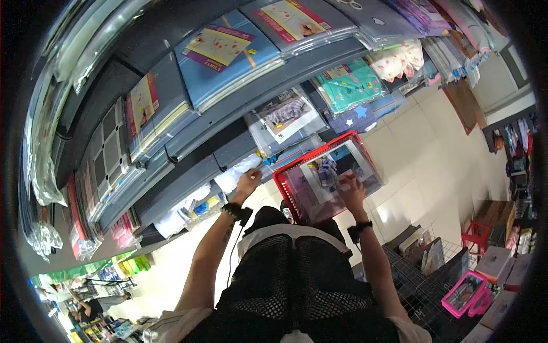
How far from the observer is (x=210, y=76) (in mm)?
355

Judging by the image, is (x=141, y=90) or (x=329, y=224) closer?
(x=141, y=90)

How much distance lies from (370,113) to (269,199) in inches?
41.73

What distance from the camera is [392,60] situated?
561 millimetres

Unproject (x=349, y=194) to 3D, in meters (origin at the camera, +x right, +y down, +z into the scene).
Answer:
(0.278, 0.084, 0.637)

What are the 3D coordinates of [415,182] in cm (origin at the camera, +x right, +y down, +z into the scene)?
(148.8, 11.2, 146.2)

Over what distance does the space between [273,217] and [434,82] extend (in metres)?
2.230

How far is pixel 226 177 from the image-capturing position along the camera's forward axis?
3.323 feet

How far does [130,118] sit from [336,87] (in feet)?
2.490

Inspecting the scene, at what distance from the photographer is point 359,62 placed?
0.633 meters

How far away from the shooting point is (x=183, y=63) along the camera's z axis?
367 mm

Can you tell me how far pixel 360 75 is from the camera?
24.56 inches

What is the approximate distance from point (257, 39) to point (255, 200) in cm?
127.5

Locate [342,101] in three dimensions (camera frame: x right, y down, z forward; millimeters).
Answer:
(262, -285, 635)

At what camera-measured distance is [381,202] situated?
142.6cm

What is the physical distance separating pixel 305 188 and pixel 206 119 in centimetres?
51.7

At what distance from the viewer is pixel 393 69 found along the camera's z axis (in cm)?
58.8

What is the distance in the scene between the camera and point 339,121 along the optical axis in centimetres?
91.5

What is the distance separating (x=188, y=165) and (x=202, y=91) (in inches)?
18.22
